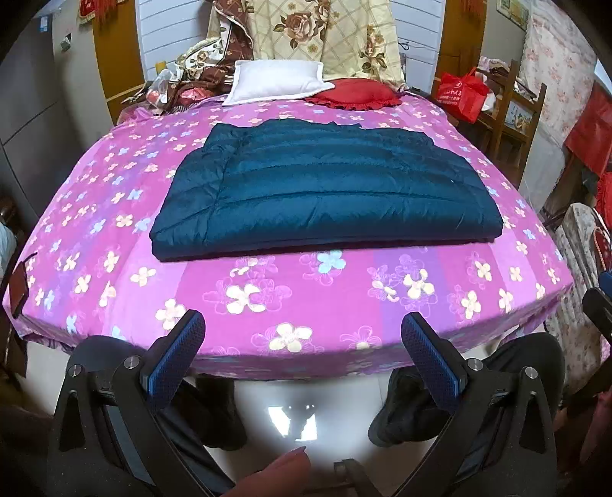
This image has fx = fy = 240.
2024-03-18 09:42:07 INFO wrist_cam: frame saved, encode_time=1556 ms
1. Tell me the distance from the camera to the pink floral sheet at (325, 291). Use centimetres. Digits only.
27.7
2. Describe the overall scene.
A bed covered with a pink floral sheet fills most of the view, with a folded teal quilt lying across it. A white pillow and a red cushion sit at the far side, in front of patterned fabrics. A wooden chair holding a red bag stands to the right, and dark equipment is visible along the near edge.
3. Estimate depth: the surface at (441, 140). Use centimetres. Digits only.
60.7
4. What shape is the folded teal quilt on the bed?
It is roughly rectangular, with puffy, rounded edges.
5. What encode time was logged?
1556 ms
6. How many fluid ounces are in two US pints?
There are 32 US fluid ounces in two US pints.
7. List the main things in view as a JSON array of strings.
["bed", "floral sheet", "folded quilt", "white pillow", "red cushion", "rose-patterned fabric", "wooden chair", "red bag", "curtain"]
